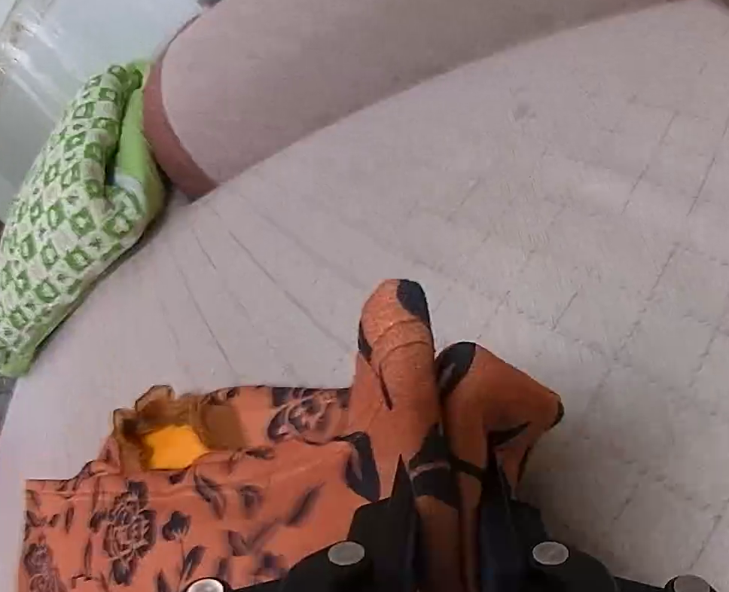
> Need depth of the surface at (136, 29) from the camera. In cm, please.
It's 73.8 centimeters away.
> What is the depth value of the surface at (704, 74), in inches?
Maybe 9.4 inches.
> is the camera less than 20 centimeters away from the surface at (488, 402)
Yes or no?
Yes
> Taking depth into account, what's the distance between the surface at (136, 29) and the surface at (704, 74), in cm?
I get 93.9 centimeters.
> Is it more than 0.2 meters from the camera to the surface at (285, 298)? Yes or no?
Yes
